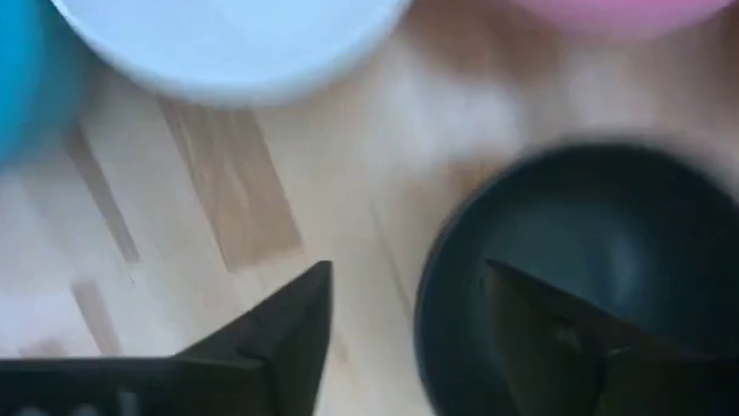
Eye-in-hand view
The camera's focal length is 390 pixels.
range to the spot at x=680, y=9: 15.4 centimeters
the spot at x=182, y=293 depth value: 22.4 centimeters
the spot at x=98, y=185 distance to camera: 21.7 centimeters
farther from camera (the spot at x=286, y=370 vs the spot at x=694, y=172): The spot at x=694, y=172
